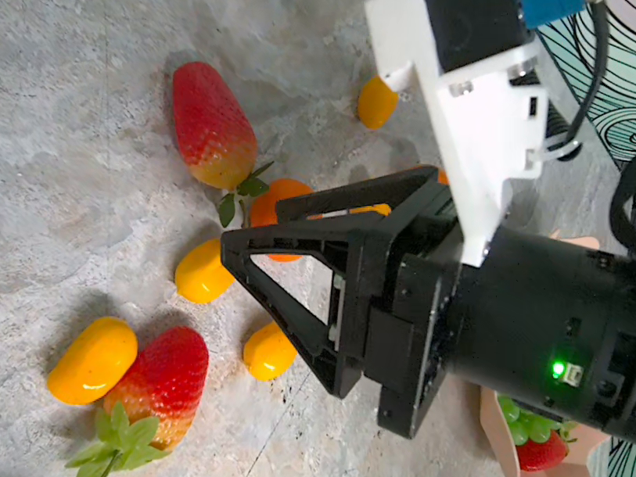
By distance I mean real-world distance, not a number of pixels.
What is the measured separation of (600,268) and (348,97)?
223 mm

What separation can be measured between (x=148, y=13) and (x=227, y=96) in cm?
5.5

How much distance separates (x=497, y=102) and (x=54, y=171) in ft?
0.593

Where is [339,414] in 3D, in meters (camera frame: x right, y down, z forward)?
(0.013, 0.110, 0.350)

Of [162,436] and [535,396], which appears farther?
[162,436]

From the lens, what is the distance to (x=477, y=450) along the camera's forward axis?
47.9 centimetres

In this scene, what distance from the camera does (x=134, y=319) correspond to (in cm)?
24.9

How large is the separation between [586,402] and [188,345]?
166 millimetres

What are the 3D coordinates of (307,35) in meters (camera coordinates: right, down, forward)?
(-0.008, -0.121, 0.339)

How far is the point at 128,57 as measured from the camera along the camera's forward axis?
9.86 inches

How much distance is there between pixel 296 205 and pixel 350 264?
8.9 centimetres

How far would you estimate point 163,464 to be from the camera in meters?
0.257

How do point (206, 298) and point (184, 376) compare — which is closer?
point (184, 376)

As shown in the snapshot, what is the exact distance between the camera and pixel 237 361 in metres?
0.292

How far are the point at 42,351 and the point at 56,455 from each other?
4.3cm

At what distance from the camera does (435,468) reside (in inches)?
16.93

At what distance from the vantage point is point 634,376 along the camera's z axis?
0.162 metres

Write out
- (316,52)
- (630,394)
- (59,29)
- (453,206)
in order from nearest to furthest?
1. (630,394)
2. (453,206)
3. (59,29)
4. (316,52)

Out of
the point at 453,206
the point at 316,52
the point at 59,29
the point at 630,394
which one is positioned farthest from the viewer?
the point at 316,52

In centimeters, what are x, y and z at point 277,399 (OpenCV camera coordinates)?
(-2.5, 9.0, 31.2)

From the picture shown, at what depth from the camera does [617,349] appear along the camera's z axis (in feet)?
0.548

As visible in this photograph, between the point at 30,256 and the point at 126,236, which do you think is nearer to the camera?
the point at 30,256

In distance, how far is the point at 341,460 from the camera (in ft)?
1.149
